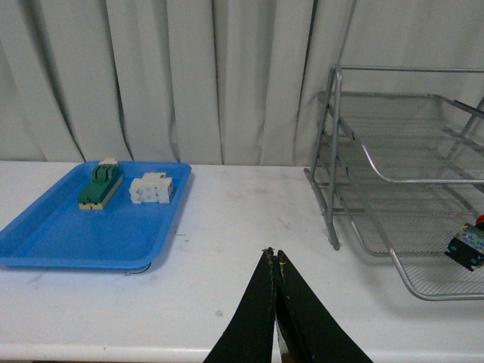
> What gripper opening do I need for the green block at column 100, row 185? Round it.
~6 centimetres
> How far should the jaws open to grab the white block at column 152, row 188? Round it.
~8 centimetres
